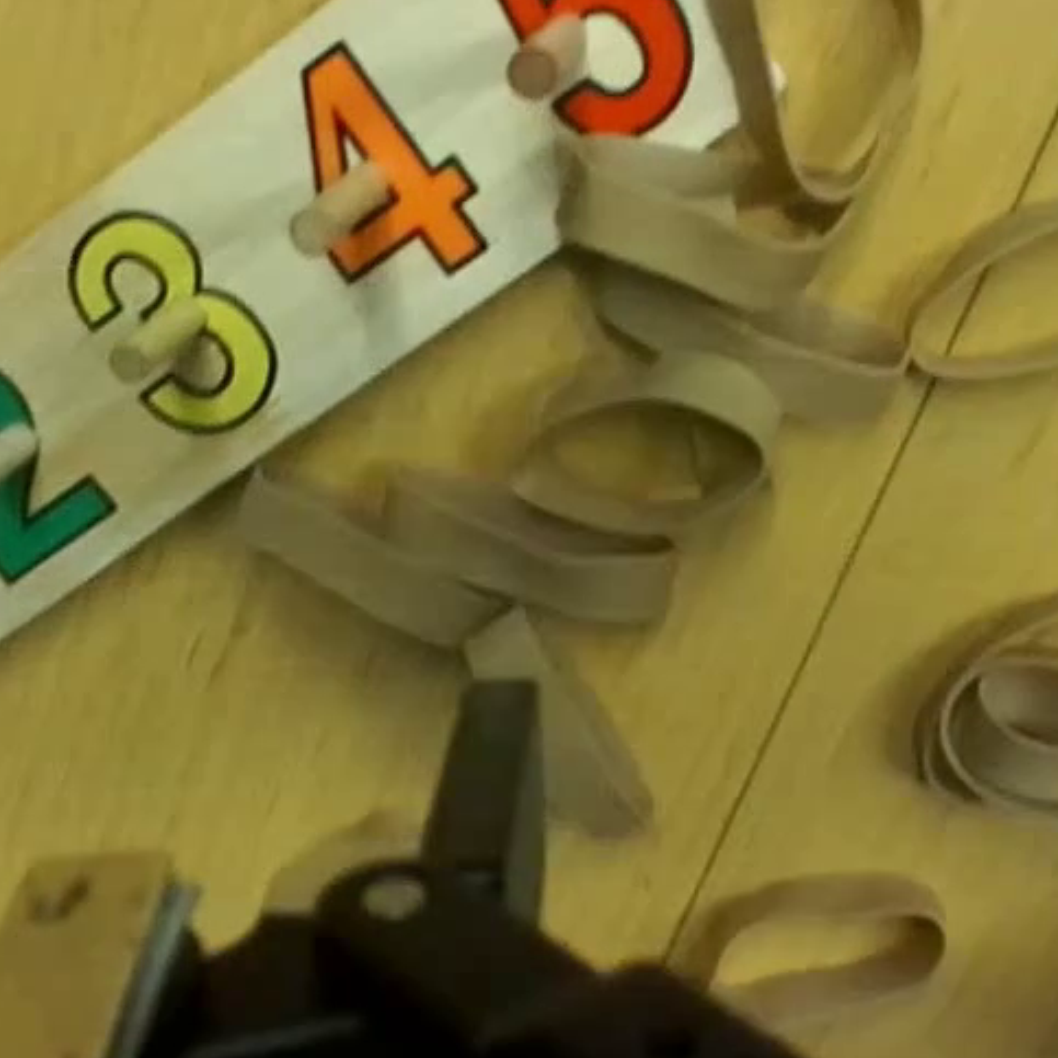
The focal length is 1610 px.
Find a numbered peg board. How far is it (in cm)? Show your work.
Pixel: (375, 90)
Endpoints: (138, 153), (332, 405)
Span in pixels = √((332 - 138)² + (405 - 153)²) = 318 px
Real span ≈ 5.2 cm
Distance from the camera = focal length · real span / span in pixels = 1610 · 5.2 / 318 = 26.3 cm
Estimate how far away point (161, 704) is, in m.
0.321
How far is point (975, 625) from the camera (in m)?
0.306
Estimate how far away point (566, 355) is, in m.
0.292
